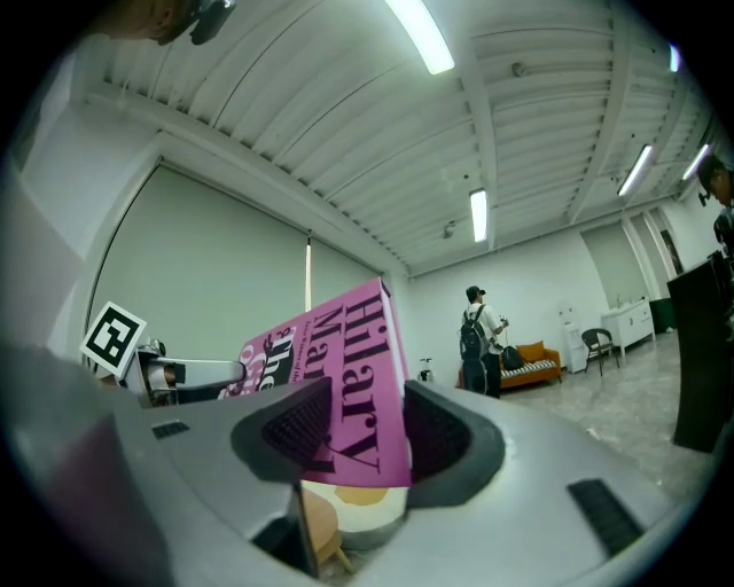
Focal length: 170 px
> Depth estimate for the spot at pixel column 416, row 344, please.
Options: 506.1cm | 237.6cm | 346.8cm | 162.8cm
346.8cm
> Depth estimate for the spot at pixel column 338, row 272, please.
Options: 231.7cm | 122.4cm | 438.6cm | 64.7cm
231.7cm
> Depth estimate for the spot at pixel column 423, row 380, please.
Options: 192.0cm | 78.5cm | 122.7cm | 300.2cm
300.2cm
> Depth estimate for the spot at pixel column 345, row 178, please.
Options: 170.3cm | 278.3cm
170.3cm
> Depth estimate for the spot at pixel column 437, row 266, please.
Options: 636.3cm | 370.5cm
370.5cm
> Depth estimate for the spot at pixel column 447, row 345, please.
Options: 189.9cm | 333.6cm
333.6cm
